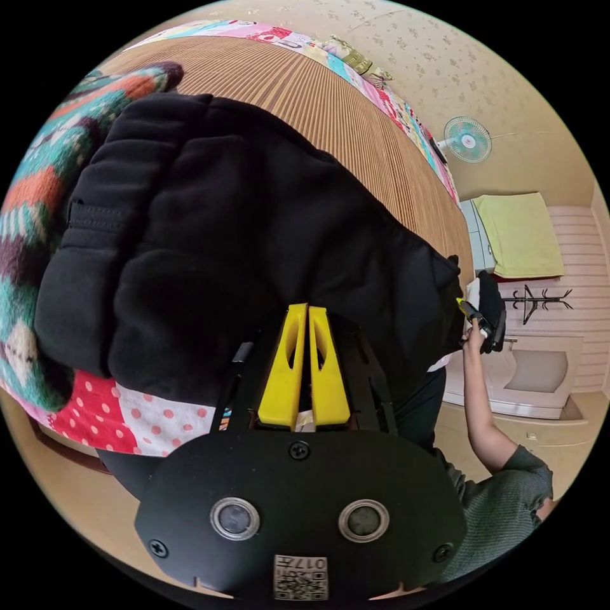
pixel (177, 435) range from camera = 0.128 meters
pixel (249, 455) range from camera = 0.044 meters
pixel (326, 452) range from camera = 0.046 meters
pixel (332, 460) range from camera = 0.043 meters
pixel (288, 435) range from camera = 0.050 meters
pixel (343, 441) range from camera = 0.049 meters
